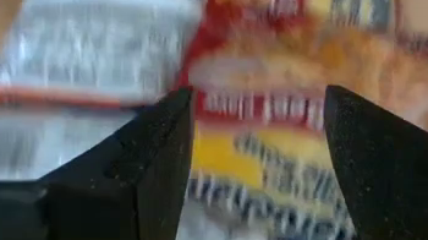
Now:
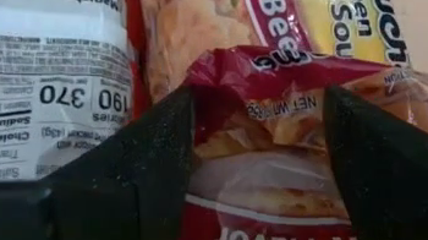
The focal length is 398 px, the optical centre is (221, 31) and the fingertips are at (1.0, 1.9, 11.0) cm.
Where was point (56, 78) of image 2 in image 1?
[157, 29]
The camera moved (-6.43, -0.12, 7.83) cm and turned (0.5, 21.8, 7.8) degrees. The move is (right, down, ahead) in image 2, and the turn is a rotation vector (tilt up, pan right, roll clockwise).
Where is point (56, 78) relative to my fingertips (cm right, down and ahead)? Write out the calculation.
In image 1: (157, 29)
Lens distortion: small
Corrected for the turn = (157, 29) rotated by (-0.5, -21.8, -7.8) degrees = (-16, 54)
Shift in x = -16 - 56 = -72 px
Pixels from centre = -16 - 221 = -237 px
Depth = (focal length * move right - pixels from centre * move ahead) / shift = (398 * (-6.43) - (-237) * 7.83) / (-72) = (-2559.14 - (-1855.71)) / (-72) = -703.43 / (-72) = 9.8 cm
Right of the camera = (x - centre x) * depth / focal length = (56 - 221) * 9.8 / 398 = -4.1 cm
Down from the camera = (y - centre y) * depth / focal length = (78 - 31) * 9.8 / 398 = 1.2 cm
From the fingertips = (right, down, depth) - fingertips = (-4.1, 1.2, 9.8) - (1.0, 1.9, 11.0) = (-5.1, -0.7, -1.2) cm
Between the fingers? no
